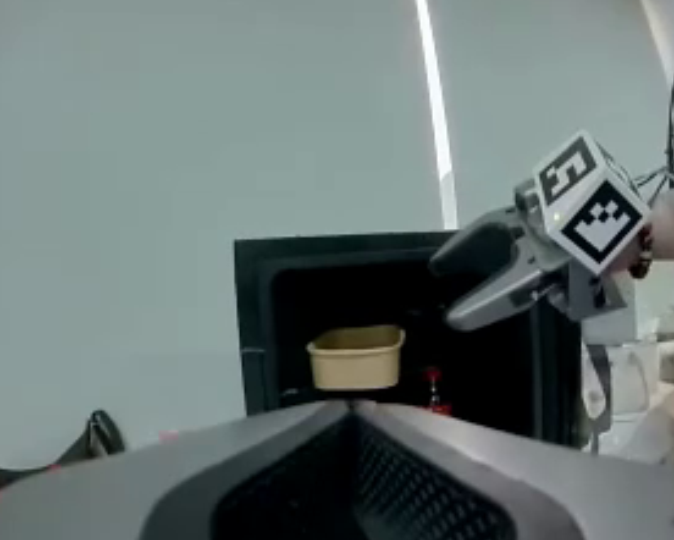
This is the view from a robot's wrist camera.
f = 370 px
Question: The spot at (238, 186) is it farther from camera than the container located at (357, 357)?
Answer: Yes.

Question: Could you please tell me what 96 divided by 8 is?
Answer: It is 12.

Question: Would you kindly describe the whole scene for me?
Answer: A gripper at the bottom edge faces a black, open box-like space holding a pale yellow tub and a small red object. Another grey gripper, with a white cube covered in black markers, reaches in from the right. The surrounding surface is a plain grey-green with a bright white strip running down it.

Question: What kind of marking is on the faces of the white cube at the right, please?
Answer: Black-and-white square marker patterns

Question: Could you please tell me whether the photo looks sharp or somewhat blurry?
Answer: The photo looks somewhat blurry, with soft edges and little fine detail.

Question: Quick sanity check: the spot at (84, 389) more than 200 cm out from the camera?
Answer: No.

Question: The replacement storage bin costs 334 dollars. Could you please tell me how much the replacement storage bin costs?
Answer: The replacement storage bin costs 334 dollars.

